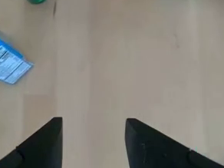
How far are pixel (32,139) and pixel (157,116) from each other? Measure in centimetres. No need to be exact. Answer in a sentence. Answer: I'd say 26 cm.
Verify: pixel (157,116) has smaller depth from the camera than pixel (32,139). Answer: nope
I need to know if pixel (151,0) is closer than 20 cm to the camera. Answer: nope
